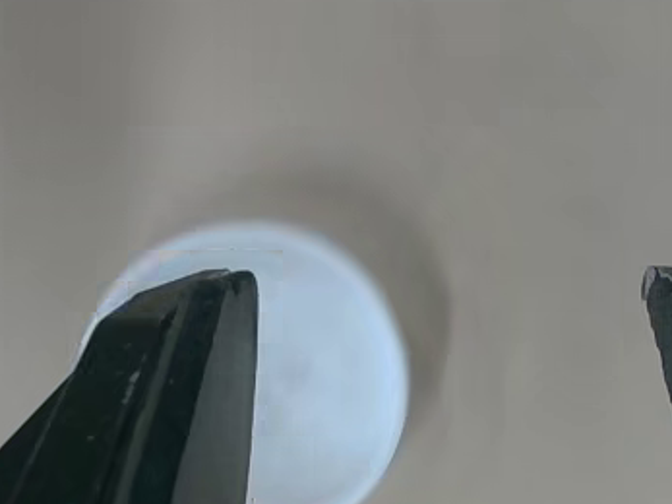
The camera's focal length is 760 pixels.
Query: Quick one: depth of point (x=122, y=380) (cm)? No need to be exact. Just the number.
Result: 7
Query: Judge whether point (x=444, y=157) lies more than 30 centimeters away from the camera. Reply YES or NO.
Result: NO
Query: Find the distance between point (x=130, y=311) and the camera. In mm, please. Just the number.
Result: 79
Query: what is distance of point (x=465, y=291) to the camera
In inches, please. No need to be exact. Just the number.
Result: 6
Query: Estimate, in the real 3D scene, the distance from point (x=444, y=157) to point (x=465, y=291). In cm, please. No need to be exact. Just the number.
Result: 3
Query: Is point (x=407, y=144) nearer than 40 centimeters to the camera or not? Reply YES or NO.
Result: YES
